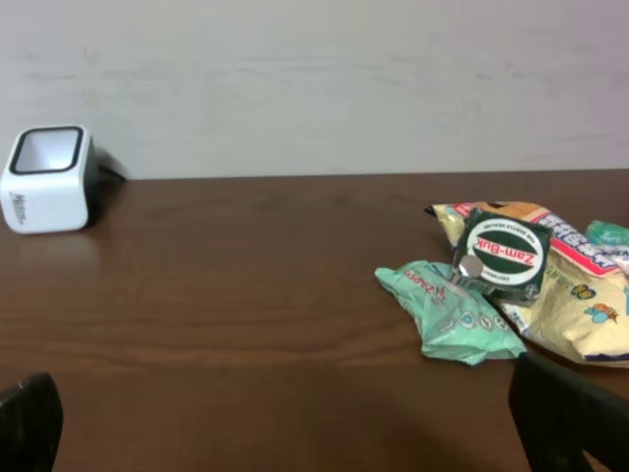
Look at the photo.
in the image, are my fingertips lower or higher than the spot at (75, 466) Higher.
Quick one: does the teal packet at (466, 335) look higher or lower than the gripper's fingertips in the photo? Higher.
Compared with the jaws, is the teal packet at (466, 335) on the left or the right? Right.
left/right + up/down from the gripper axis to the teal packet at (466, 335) Right by 133 millimeters and down by 115 millimeters.
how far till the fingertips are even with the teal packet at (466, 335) 182 millimeters.
